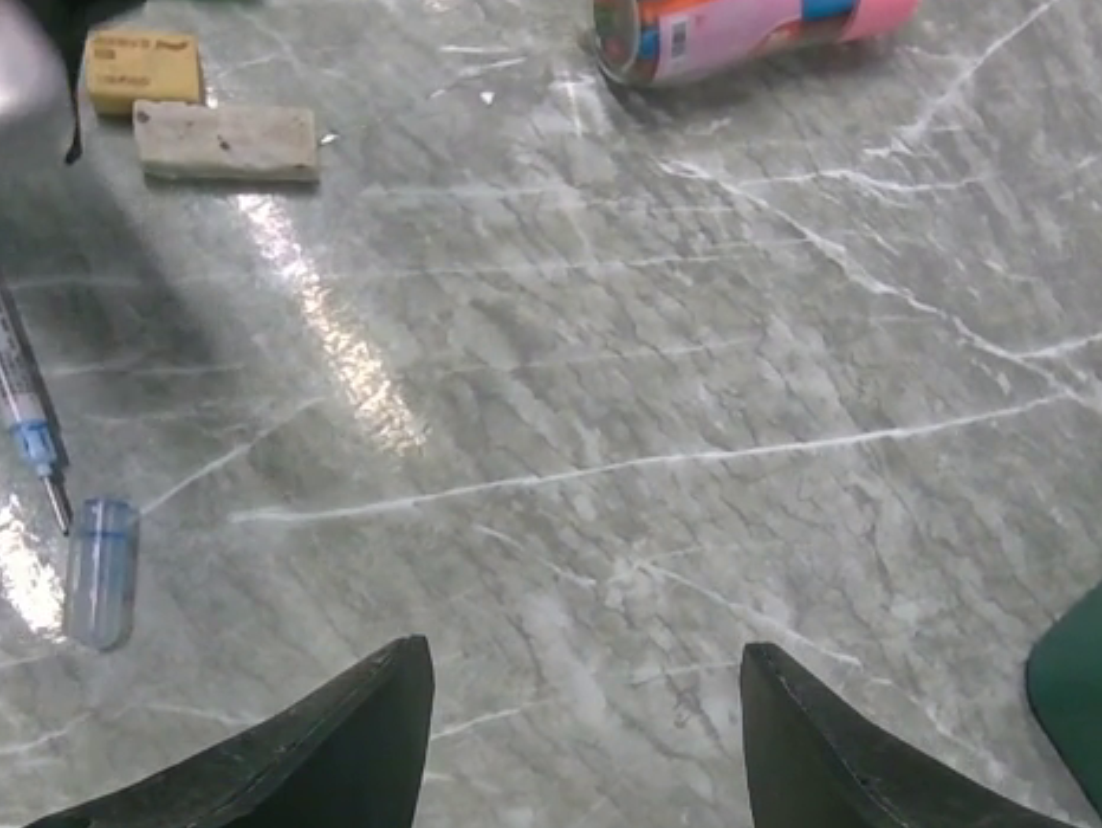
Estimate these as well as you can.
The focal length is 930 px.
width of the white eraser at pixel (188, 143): 2.3 centimetres
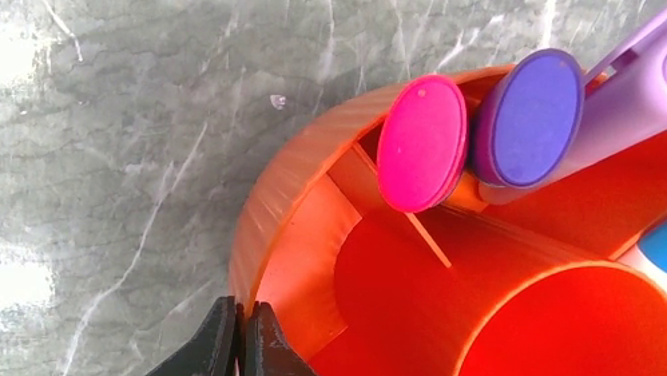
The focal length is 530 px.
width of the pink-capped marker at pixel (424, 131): 1.9 centimetres
